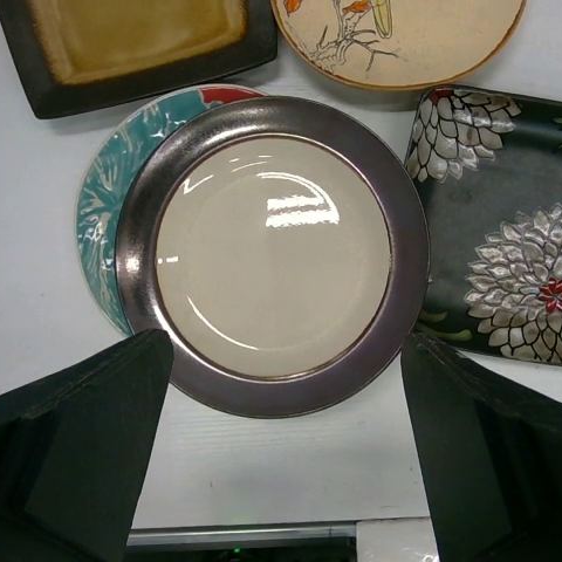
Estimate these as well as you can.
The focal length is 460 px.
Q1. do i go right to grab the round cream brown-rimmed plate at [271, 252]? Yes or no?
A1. no

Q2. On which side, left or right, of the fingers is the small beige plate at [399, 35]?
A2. It's right for the small beige plate at [399, 35].

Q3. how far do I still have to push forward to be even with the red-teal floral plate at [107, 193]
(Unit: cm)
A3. 19.2cm ahead.

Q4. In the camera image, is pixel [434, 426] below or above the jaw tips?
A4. Pixel [434, 426] appears below the jaw tips in the camera image.

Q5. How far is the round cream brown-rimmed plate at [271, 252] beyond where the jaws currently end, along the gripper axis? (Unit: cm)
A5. Close to 15.4cm.

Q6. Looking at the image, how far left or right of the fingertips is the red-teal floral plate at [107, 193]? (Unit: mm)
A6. 142mm to the left, more or less.

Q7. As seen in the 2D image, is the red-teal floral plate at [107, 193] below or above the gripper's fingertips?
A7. The red-teal floral plate at [107, 193] appears above the gripper's fingertips in the 2D image.

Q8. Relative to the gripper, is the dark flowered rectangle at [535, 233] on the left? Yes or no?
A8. no

